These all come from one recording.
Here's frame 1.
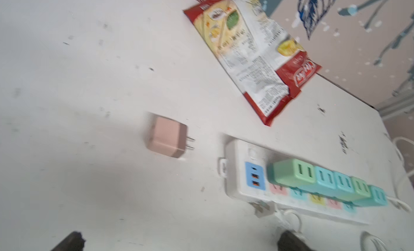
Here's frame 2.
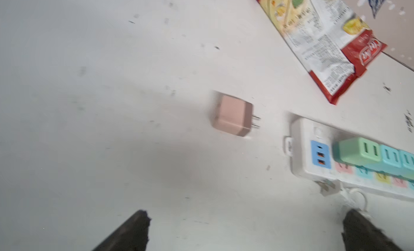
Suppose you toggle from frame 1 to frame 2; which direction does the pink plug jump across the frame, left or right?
right
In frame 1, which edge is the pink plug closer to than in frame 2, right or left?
left
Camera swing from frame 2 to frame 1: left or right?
right
